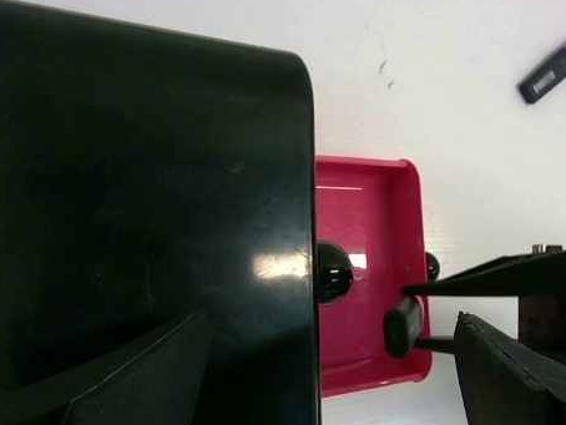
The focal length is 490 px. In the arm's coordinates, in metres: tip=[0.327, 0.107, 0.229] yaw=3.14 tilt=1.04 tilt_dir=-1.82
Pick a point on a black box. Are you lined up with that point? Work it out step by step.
Black box: at (120, 190)
Where the gripper would land, going straight down: (289, 325)
Gap right in the image ≈ -0.061 m
Gap up in the image ≈ 0.046 m
Image right, in the arm's axes = (cos(yaw), sin(yaw)) = (cos(3.14), sin(3.14)) = (-1.000, 0.002)
Image up, in the arm's axes = (-sin(yaw), cos(yaw)) = (-0.002, -1.000)
Move = gap right × image right + gap up × image up = -0.061 × (-1.000, 0.002) + 0.046 × (-0.002, -1.000) = (0.061, -0.046) m
Target = tip + move = (0.327, 0.107) + (0.061, -0.046) = (0.388, 0.061) m
Distance to move = √(0.061² + (-0.046)²) = 0.076 m
Lined up (within 0.02 m)? 0.076 ≥ 0.02, so no
